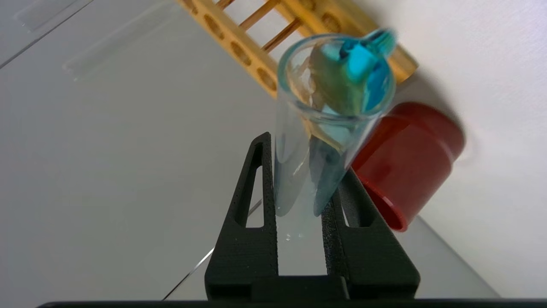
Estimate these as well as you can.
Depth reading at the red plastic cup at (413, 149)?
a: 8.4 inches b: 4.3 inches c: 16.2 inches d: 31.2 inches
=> a
